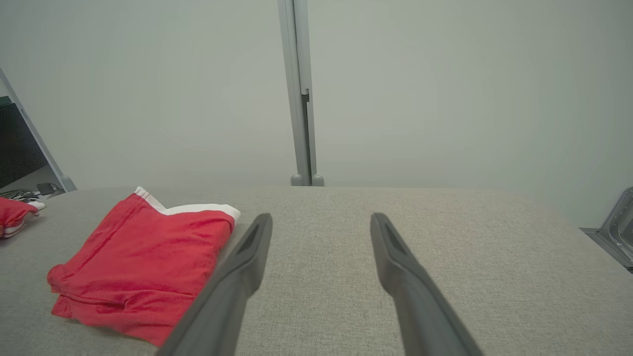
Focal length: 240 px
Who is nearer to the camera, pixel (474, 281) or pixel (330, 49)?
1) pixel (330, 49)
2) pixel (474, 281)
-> 2
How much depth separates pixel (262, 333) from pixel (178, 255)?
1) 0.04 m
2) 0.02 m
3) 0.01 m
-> 1
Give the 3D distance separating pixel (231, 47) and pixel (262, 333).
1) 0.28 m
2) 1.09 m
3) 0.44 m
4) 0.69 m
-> 4
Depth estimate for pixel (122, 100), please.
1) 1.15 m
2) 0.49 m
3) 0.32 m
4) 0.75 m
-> 4
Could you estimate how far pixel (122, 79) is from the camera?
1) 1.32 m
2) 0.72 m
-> 2
